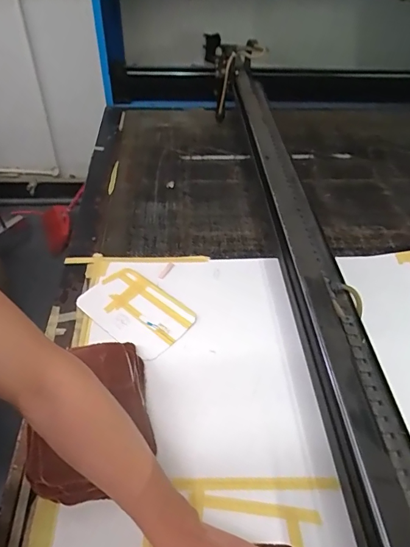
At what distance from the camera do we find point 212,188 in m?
1.014

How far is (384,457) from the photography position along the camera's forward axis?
1.345ft

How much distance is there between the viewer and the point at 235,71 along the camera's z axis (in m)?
1.082

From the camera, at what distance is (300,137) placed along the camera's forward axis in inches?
45.54

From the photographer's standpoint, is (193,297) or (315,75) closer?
(193,297)

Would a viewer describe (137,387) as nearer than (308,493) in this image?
No

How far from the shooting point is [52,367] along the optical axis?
371mm

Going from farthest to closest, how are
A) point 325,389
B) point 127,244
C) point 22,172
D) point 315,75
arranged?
point 22,172, point 315,75, point 127,244, point 325,389

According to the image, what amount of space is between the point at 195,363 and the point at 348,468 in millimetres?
294

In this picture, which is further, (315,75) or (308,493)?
(315,75)

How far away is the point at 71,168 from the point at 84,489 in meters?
1.651

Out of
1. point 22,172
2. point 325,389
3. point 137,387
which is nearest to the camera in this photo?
point 325,389

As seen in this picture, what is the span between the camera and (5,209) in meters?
1.867

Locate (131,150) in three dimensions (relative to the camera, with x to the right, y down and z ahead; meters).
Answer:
(-0.199, -0.334, 1.115)

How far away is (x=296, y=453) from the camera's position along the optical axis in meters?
0.577

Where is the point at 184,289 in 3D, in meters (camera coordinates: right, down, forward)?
(-0.039, 0.031, 0.765)

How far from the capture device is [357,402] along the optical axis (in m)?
0.455

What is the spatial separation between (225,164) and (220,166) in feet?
0.048

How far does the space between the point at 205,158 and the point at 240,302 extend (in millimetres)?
496

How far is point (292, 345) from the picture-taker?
0.657 m

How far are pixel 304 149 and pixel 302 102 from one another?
253 millimetres

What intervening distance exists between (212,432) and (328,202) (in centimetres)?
60.7

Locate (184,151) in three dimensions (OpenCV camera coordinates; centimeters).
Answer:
(-5.6, -32.3, 109.3)
